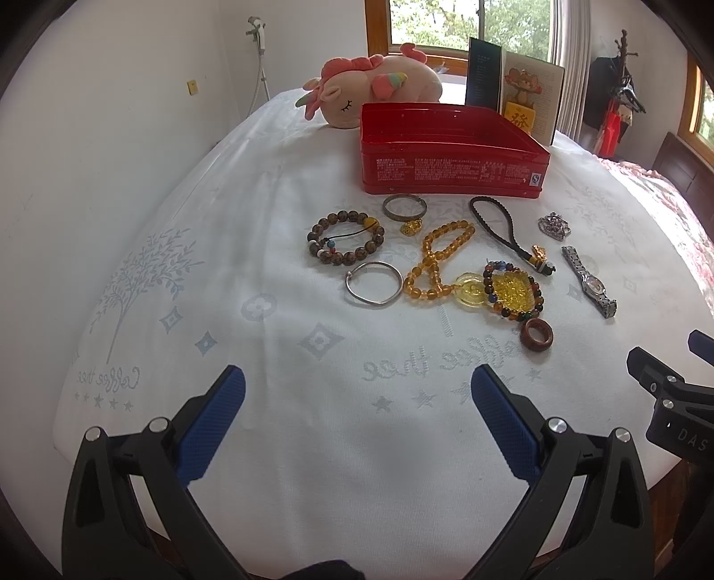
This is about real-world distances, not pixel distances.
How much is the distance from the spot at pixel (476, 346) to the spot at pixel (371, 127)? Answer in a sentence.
Measured in 3D, the distance from the spot at pixel (476, 346) to the spot at pixel (371, 127) is 43.9 centimetres.
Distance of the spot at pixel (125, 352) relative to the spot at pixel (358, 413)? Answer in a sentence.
Going straight from the spot at pixel (358, 413) to the spot at pixel (125, 352) covers 25.2 centimetres.
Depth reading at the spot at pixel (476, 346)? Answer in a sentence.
Relative to the camera, the spot at pixel (476, 346) sits at a depth of 18.7 centimetres.
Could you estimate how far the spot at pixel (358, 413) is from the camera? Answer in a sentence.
The spot at pixel (358, 413) appears at a camera distance of 16.6 centimetres.
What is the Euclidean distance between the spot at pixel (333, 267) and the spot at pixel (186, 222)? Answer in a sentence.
The segment joining the spot at pixel (333, 267) and the spot at pixel (186, 222) has a length of 26.2 centimetres.
